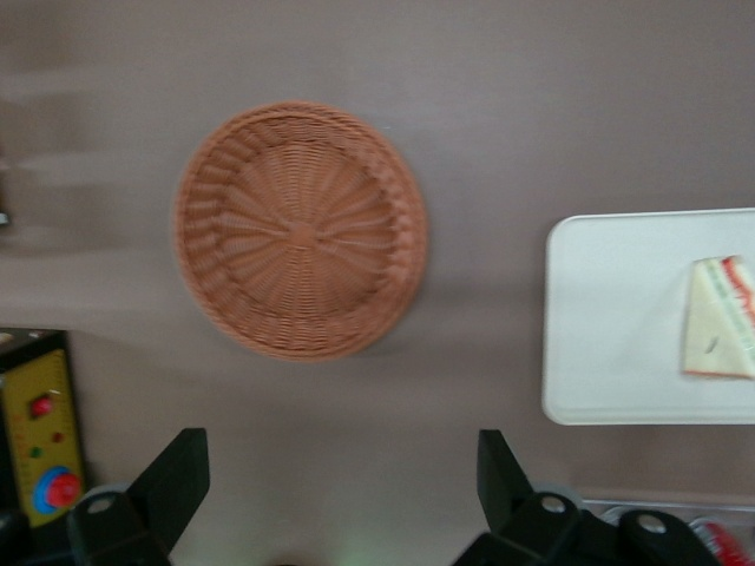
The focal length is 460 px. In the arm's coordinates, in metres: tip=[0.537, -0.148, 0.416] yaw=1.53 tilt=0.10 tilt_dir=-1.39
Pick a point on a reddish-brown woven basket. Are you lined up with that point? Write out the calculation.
Reddish-brown woven basket: pixel (301, 228)
Where the gripper would land: (399, 273)
Offset right in the image: about -0.120 m
Offset up in the image: about 0.052 m
Image right, in the arm's axes = (cos(yaw), sin(yaw)) = (cos(1.53), sin(1.53)) = (0.041, 0.999)
Image up, in the arm's axes = (-sin(yaw), cos(yaw)) = (-0.999, 0.041)
Move = offset right * image right + offset up * image up = -0.120 * (0.041, 0.999) + 0.052 * (-0.999, 0.041) = (-0.057, -0.118) m
Target = tip + move = (0.537, -0.148) + (-0.057, -0.118) = (0.480, -0.266) m
Length of the move = sqrt((-0.057)^2 + (-0.118)^2) = 0.131 m
Lined up (within 0.02 m)? 0.131 >= 0.02, so no
